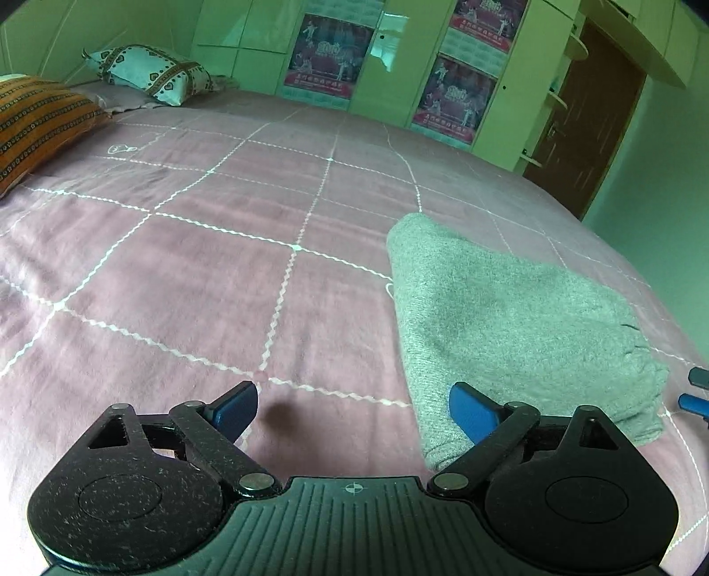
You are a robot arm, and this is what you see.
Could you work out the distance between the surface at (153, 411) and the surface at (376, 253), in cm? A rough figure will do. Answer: 25 centimetres.
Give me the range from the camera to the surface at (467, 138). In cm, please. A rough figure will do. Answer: 176 centimetres.
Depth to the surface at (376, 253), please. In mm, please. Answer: 329 millimetres.
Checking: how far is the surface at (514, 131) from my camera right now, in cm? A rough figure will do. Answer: 171 centimetres.
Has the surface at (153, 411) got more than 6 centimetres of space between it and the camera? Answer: Yes.
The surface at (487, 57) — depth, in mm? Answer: 1410 millimetres.
